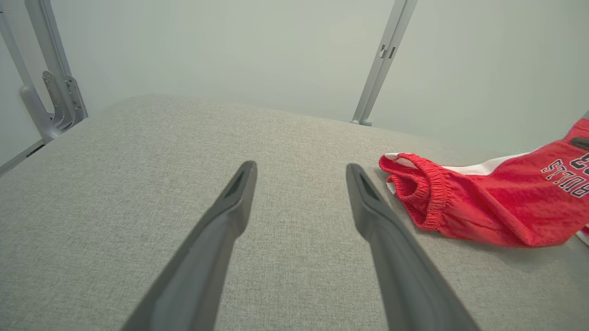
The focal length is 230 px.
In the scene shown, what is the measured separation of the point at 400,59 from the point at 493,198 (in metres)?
0.586

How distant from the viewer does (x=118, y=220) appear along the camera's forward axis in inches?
8.27

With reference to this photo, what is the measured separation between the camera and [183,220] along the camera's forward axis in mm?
222

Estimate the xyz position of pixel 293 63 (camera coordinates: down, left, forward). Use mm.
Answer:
(-290, 0, 679)

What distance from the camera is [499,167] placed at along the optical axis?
306mm

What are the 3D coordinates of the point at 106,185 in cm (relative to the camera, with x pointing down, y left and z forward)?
(3.0, 20.4, 23.8)

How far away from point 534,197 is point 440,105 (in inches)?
24.68

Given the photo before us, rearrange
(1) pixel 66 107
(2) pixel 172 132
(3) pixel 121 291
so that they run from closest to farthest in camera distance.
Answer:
(3) pixel 121 291 < (2) pixel 172 132 < (1) pixel 66 107

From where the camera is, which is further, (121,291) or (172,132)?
(172,132)

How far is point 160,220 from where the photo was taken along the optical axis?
21.7cm

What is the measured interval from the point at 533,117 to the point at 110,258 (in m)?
1.289

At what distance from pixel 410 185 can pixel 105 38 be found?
2.762ft

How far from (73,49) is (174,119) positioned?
0.577 meters

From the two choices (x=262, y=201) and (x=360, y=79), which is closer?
(x=262, y=201)

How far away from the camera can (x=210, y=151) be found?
31.0 centimetres

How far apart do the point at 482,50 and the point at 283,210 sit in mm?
847

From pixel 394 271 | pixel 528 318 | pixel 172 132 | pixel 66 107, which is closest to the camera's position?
pixel 394 271

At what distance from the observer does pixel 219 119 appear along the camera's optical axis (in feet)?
1.262

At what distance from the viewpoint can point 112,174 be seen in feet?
0.827

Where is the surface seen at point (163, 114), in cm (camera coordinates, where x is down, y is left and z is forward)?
(-7.4, 21.8, 36.9)

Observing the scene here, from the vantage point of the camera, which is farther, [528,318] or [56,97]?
[56,97]

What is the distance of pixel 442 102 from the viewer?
782 mm

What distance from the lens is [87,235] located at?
19.5cm
